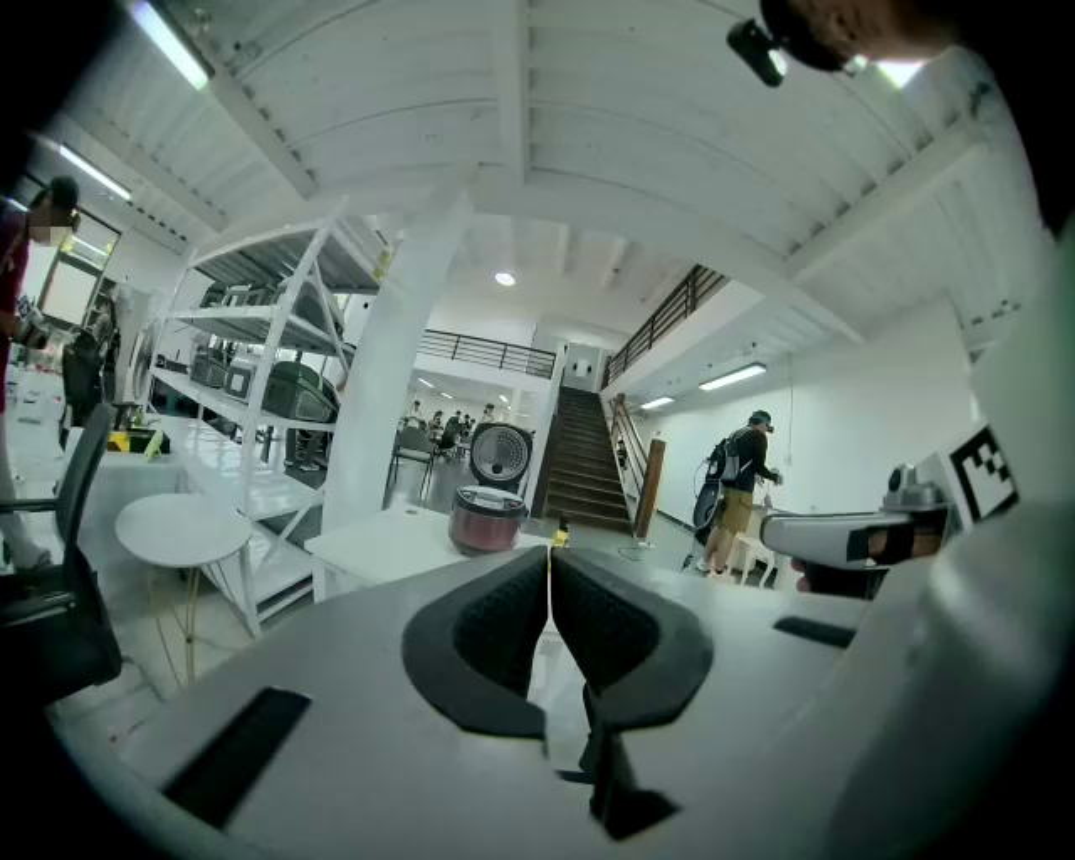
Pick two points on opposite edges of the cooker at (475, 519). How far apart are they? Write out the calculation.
True span: about 22.3 cm
Endpoints: (450, 516), (520, 525)
Span in the image = sqrt((520 - 450)^2 + (525 - 516)^2) = 71 px
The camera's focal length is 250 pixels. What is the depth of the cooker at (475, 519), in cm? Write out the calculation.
Depth = focal length * true span / span in the image = 250 * 22.3 / 71 = 78.5 cm
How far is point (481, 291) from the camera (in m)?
6.391
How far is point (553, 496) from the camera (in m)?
3.311
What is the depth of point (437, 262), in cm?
125.0
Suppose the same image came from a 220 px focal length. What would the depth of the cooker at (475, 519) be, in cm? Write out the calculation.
Depth = focal length * true span / span in the image = 220 * 22.3 / 71 = 69.1 cm
